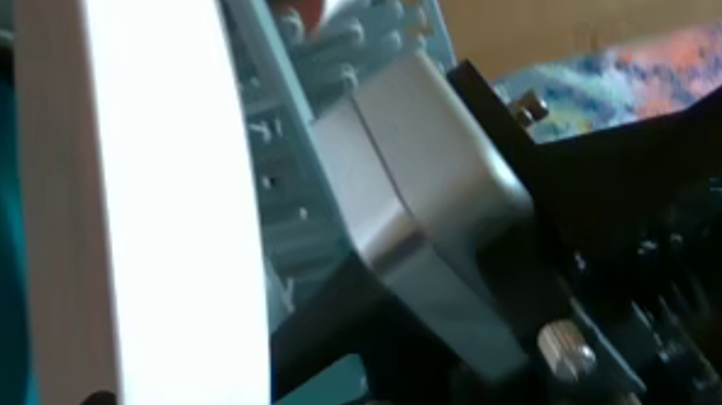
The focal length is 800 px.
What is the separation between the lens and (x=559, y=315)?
112mm

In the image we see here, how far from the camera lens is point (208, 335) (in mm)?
86

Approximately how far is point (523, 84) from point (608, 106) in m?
0.107

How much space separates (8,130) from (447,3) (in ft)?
2.449

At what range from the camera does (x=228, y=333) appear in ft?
0.288

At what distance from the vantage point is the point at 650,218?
105mm

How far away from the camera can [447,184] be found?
0.111 m

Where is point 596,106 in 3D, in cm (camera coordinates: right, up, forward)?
(27.4, 11.6, 98.7)

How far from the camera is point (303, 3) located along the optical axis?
321 millimetres

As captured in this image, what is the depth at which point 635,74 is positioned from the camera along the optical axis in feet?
3.145

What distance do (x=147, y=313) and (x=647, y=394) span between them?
99 millimetres

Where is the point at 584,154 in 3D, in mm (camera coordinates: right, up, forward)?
(29, 6, 110)

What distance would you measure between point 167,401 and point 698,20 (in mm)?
938

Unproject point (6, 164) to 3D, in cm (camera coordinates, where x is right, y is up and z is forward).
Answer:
(-10.0, 1.0, 21.1)

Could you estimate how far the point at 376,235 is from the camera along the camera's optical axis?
11.3 cm

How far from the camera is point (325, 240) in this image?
0.880 feet
